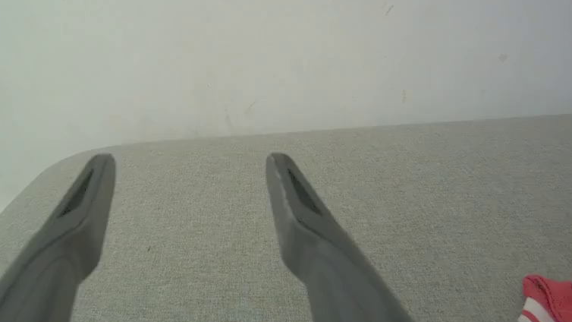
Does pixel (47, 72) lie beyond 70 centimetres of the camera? no
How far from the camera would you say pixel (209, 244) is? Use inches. Somewhere near 12.4 inches.
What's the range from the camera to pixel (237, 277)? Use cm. Approximately 28.5 centimetres.
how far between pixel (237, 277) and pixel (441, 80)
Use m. Just about 0.455 metres.
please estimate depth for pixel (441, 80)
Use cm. Close to 59.4 centimetres.
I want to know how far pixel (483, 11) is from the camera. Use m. I'd say 0.539 metres.
